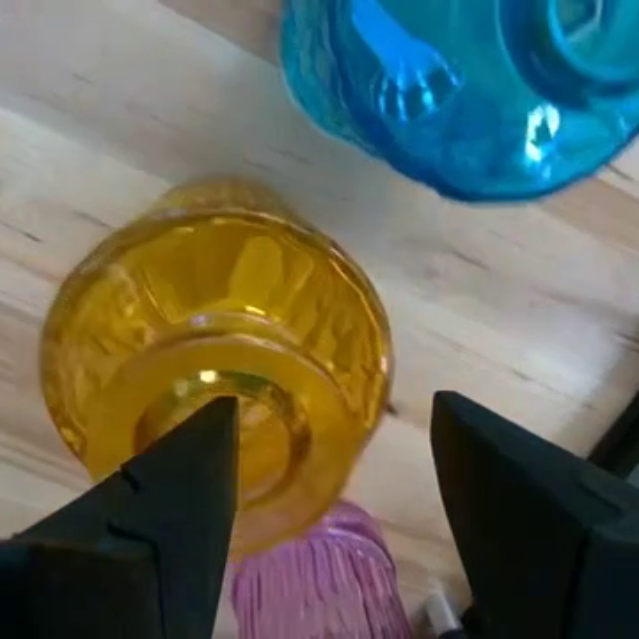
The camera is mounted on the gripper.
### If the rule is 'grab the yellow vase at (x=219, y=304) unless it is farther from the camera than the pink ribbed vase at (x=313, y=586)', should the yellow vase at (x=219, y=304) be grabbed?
yes

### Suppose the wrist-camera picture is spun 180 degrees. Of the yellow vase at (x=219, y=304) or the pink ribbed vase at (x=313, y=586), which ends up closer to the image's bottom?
the yellow vase

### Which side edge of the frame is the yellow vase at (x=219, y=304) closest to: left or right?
left

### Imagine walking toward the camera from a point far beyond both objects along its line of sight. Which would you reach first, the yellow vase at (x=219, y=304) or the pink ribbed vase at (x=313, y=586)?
the pink ribbed vase

